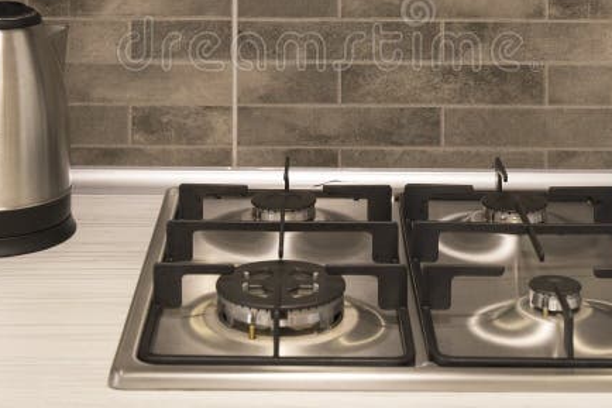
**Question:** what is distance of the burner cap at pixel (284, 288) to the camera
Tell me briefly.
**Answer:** Roughly 1.59 metres.

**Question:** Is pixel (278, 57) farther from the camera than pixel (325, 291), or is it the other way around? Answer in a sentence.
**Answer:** Pixel (278, 57) is the farther one.

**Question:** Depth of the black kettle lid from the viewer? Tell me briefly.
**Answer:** Around 1.75 metres.

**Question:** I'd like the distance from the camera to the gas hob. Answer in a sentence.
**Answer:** The depth is 1.66 metres.

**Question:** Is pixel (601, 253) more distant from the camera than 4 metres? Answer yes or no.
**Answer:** No.

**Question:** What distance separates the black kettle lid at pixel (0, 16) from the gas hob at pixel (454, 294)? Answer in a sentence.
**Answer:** It's about 0.49 metres.

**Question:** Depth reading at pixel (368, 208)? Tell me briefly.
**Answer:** Close to 1.84 metres.

